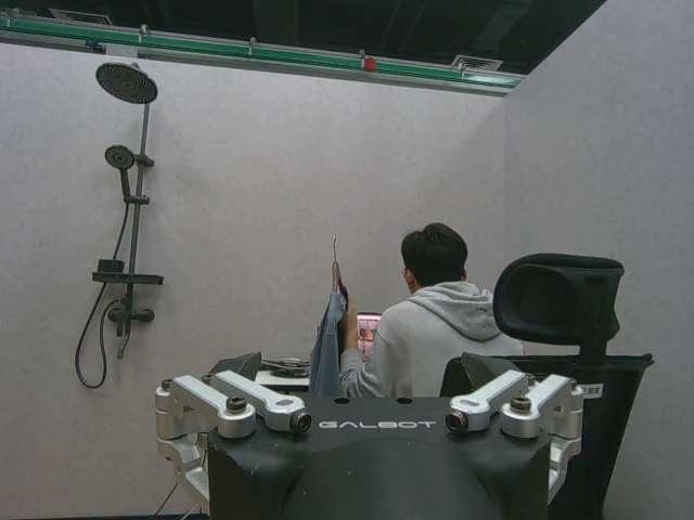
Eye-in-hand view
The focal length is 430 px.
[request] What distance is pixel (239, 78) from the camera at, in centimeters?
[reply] The camera is 205.6 cm from pixel (239, 78).
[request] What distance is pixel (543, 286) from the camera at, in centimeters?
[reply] The camera is 73.5 cm from pixel (543, 286).
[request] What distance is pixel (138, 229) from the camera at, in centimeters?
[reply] The camera is 194.0 cm from pixel (138, 229).
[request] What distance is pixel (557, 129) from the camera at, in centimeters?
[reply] The camera is 177.7 cm from pixel (557, 129).
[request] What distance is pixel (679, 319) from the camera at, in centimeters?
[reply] The camera is 118.6 cm from pixel (679, 319).
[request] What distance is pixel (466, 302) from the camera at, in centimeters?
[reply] The camera is 104.7 cm from pixel (466, 302).
